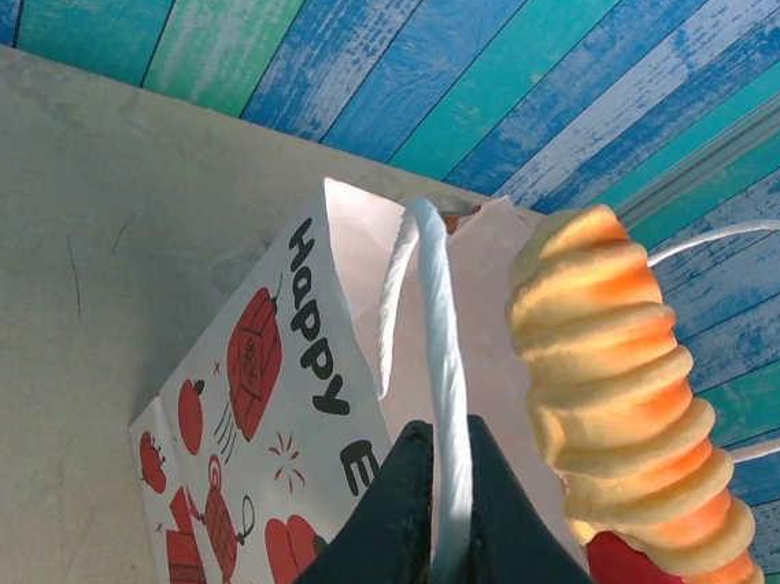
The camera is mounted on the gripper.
Prompt: Facing the camera, which way do I nudge the thin white loop handle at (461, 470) so it gets nearer the long orange roll, my left or right?
Response: Left

Prompt: To find the thin white loop handle in the image after spotting the long orange roll, should I look right or left?
Response: Left

Prompt: If this image were projected onto a see-through screen, is the bag at (261, 443) on the left or right for viewers on the projector's side?
Response: Left

Prompt: Would the thin white loop handle need a longer hook than the long orange roll to pull it in to the camera?
Response: No

